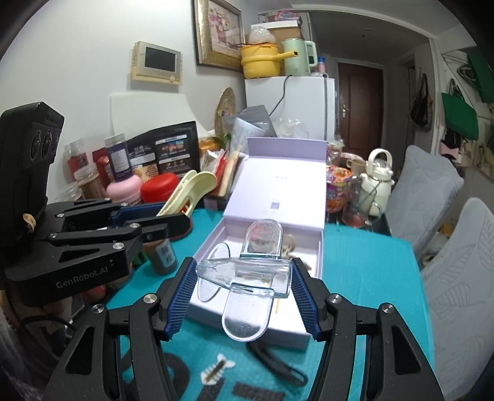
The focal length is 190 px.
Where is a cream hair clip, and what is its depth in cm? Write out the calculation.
Pixel: (190, 188)
Edges: (175, 188), (197, 203)
Size in pixels = √((197 − 175)² + (203 − 188)²) = 27 px
True size ≈ 2.5 cm
Distance from the camera = focal length × true size ÷ size in pixels = 190 × 2.5 ÷ 27 = 17.6 cm
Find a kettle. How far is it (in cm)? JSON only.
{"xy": [378, 179], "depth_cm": 42.1}
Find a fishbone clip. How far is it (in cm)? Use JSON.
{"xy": [216, 372], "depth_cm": 19.3}
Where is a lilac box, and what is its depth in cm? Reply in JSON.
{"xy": [320, 247], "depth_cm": 34.4}
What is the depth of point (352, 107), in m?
2.785
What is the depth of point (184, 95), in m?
0.653
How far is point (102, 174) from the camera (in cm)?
42.5
